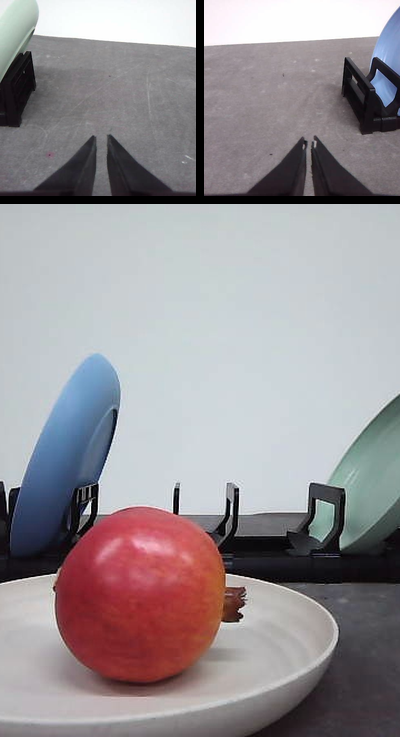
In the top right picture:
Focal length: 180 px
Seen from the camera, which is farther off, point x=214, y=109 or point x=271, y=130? Point x=214, y=109.
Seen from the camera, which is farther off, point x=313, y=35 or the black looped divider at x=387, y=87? Point x=313, y=35.
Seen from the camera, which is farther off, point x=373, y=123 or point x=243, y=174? Point x=373, y=123.
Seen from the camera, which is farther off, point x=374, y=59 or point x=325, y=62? Point x=325, y=62.
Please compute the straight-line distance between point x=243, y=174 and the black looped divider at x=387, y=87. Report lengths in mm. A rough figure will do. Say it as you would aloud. Two hundred sixty-six millimetres.
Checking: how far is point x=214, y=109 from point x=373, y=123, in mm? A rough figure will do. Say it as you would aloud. Two hundred eighty-seven millimetres.
